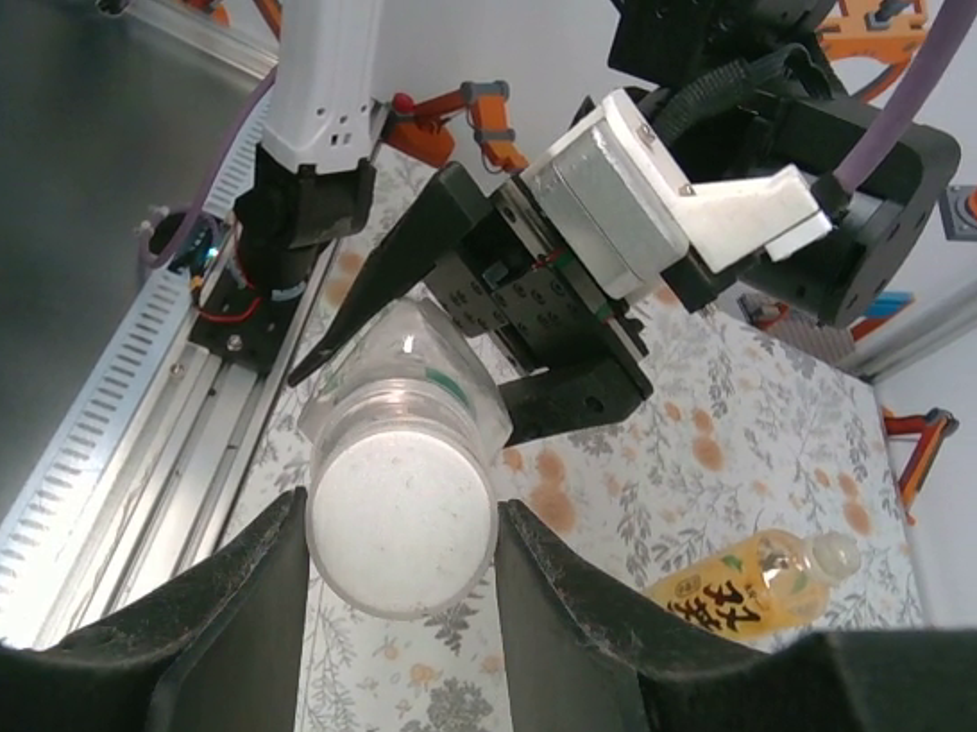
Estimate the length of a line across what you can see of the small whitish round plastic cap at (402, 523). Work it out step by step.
Real size: about 3.8 cm
Endpoints: (402, 430), (402, 618)
Size in the image = 618 - 430 = 188 px
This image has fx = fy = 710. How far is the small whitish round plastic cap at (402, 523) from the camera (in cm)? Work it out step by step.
Distance from the camera = focal length * real size / size in the image = 710 * 3.8 / 188 = 14.4 cm
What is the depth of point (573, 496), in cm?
63.5
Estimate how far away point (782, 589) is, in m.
0.432
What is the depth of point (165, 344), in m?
0.552
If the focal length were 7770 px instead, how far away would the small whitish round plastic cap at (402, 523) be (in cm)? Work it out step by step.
Distance from the camera = focal length * real size / size in the image = 7770 * 3.8 / 188 = 157.1 cm
